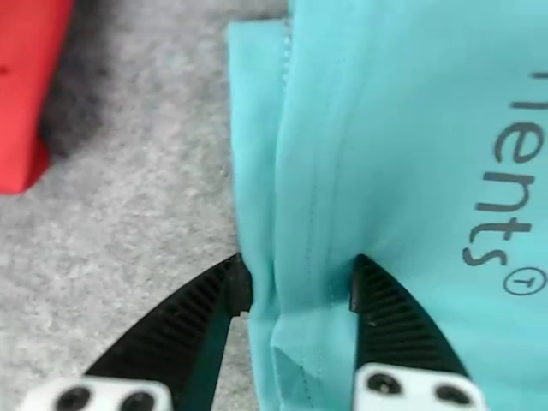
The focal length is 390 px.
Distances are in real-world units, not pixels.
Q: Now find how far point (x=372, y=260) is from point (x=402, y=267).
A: ~1.8 cm
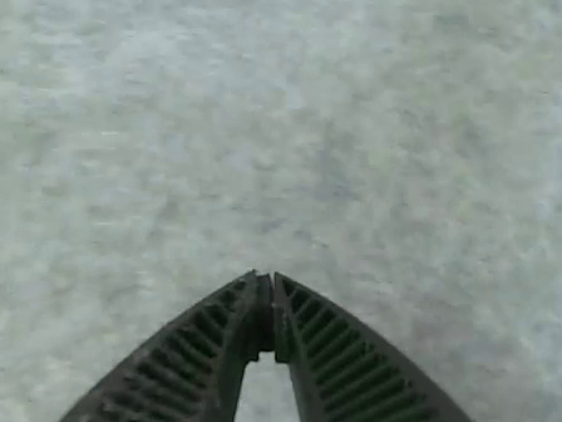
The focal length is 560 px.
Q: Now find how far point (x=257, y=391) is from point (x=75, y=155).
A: ~9.3 cm
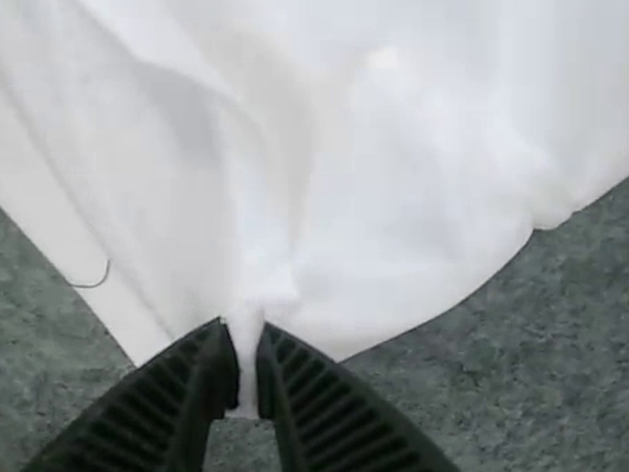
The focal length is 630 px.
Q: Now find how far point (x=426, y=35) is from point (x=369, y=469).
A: ~9.1 cm
